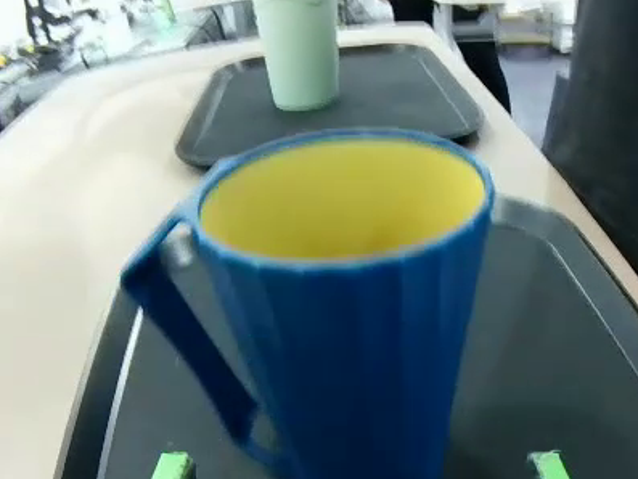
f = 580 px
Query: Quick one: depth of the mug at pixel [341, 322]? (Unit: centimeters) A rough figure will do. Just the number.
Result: 13
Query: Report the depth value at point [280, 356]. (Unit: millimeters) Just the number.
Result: 144
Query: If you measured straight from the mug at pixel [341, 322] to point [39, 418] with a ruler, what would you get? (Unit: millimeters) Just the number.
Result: 206
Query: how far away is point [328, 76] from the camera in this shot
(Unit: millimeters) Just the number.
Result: 562
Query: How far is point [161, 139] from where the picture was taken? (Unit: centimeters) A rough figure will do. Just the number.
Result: 56
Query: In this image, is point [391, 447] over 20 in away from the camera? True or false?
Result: false
